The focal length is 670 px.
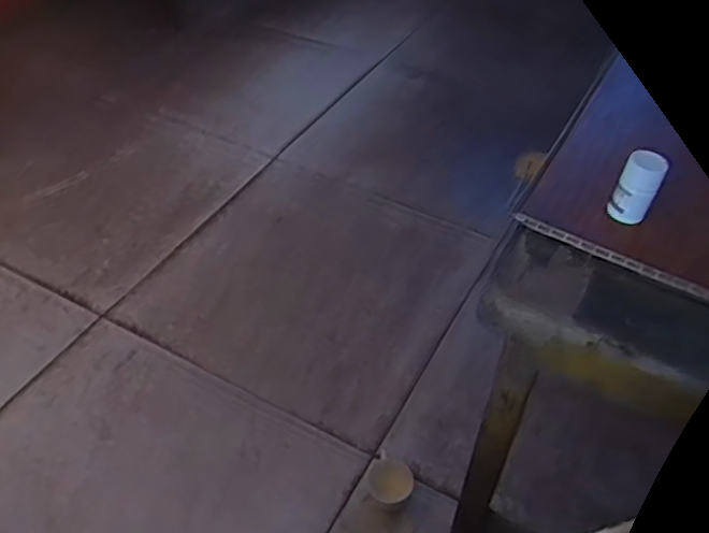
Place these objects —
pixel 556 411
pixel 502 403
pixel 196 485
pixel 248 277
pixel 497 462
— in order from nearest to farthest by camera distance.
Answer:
pixel 502 403 → pixel 497 462 → pixel 196 485 → pixel 556 411 → pixel 248 277

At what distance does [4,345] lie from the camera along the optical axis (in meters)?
1.263

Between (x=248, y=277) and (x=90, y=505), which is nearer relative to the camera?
(x=90, y=505)

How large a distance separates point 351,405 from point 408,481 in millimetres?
186

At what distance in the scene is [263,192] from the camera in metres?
1.543

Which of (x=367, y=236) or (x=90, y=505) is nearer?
(x=90, y=505)

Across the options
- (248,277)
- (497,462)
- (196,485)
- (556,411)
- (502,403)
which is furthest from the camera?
(248,277)

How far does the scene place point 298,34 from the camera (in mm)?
2059

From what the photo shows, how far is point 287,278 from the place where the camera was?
1303 millimetres

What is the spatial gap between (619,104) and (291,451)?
0.754 metres

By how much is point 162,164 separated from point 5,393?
2.274ft

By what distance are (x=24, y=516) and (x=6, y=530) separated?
29 mm

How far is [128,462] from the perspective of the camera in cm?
104.8

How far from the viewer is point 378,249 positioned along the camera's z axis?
4.778 feet

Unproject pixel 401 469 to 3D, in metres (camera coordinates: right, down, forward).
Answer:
(0.072, 0.311, 1.021)

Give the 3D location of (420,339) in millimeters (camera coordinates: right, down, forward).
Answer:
(118, 130, 1193)

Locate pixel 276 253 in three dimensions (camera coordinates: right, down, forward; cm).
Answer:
(-16.2, -2.8, 138.3)

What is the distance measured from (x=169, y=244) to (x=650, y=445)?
3.312 ft

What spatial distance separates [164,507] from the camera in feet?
3.249

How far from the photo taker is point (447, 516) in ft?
3.297

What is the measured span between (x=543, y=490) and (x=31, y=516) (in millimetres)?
787

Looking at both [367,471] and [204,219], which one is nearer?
[367,471]

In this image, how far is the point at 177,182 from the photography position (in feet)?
5.309
